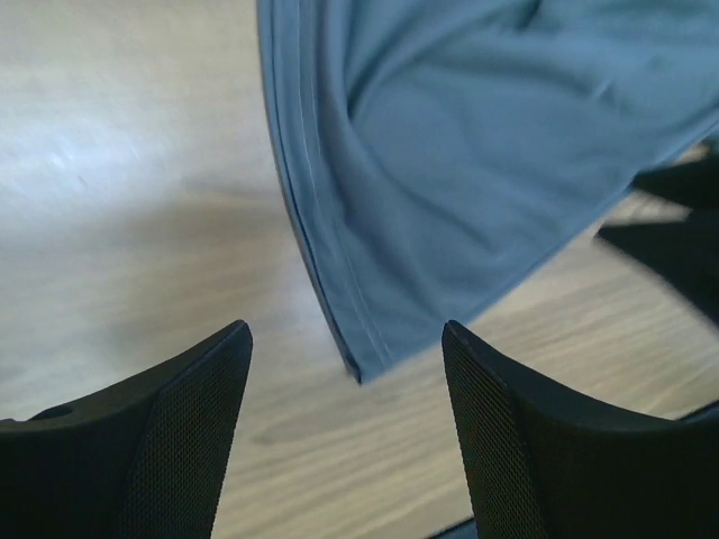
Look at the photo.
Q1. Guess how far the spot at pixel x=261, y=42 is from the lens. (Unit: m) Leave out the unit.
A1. 0.201

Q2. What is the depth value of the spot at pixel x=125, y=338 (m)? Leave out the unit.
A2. 0.201

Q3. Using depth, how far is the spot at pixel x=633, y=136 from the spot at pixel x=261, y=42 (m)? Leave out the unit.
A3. 0.254

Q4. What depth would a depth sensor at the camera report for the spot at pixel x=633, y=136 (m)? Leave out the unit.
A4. 0.301

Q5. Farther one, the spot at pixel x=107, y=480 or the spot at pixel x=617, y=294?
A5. spot at pixel x=617, y=294

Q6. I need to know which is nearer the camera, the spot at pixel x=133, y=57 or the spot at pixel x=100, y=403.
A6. spot at pixel x=100, y=403

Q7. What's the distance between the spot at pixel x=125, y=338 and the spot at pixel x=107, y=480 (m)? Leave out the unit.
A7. 0.151

